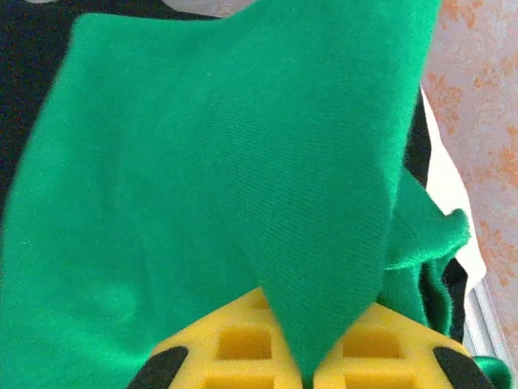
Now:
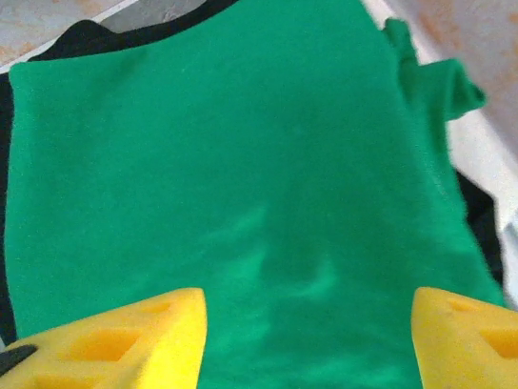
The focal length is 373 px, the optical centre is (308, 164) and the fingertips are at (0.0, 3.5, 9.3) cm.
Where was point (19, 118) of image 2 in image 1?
[73, 70]
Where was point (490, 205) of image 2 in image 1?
[464, 277]
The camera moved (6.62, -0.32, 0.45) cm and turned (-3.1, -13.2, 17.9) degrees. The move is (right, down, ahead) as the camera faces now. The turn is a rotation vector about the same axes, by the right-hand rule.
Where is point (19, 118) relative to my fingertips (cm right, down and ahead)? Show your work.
In image 1: (73, 70)
Lens distortion: small
Without the rotation = (73, 70) rotated by (3.1, 13.2, -17.9) degrees = (159, 117)
Shift in x = 159 - 19 = 140 px
Pixels from centre = 159 - 308 = -149 px
Depth = (focal length * move right - pixels from centre * move ahead) / shift = (373 * 6.62 - (-149) * 0.45) / 140 = (2469.26 - (-67.05)) / 140 = 2536.31 / 140 = 18.1 cm
Right of the camera ~ -14.2 cm
Down from the camera ~ -2.3 cm
From the fingertips = (right, down, depth) - fingertips = (-14.2, -2.3, 18.1) - (0.0, 3.5, 9.3) = (-14.2, -5.8, 8.8) cm
Would the fingertips close on that exact spot? no
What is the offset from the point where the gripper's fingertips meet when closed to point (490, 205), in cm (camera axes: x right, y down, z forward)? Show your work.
In image 1: (464, 277)
Lens distortion: small
Without the rotation = (464, 277) rotated by (3.1, 13.2, -17.9) degrees = (604, 196)
Shift in x = 604 - 490 = 114 px
Pixels from centre = 604 - 308 = 296 px
Depth = (focal length * move right - pixels from centre * move ahead) / shift = (373 * 6.62 - 296 * 0.45) / 114 = (2469.26 - 133.2) / 114 = 2336.06 / 114 = 20.5 cm
Right of the camera = (x - centre x) * depth / focal length = (490 - 308) * 20.5 / 373 = 10.0 cm
Down from the camera = (y - centre y) * depth / focal length = (205 - 164) * 20.5 / 373 = 2.3 cm
From the fingertips = (right, down, depth) - fingertips = (10.0, 2.3, 20.5) - (0.0, 3.5, 9.3) = (10.0, -1.2, 11.2) cm
Would the fingertips close on that exact spot? no
